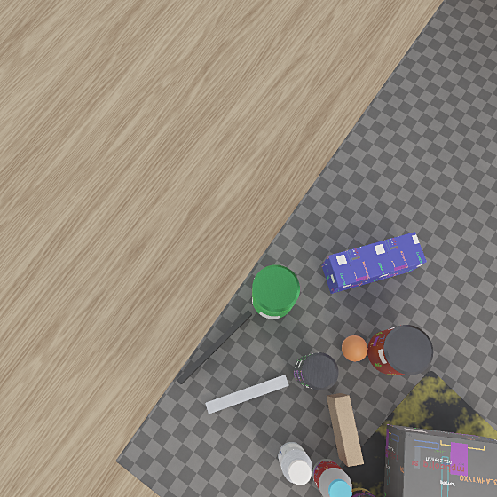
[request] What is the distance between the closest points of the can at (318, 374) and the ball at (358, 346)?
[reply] Approximately 4 cm.
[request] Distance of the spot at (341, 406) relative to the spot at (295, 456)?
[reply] Approximately 10 cm.
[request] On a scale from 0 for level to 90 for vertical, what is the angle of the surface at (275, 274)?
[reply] Approximately 0 degrees.
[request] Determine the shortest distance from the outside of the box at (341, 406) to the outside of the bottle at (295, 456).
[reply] Approximately 5 cm.
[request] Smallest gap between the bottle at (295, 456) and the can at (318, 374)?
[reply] Approximately 9 cm.
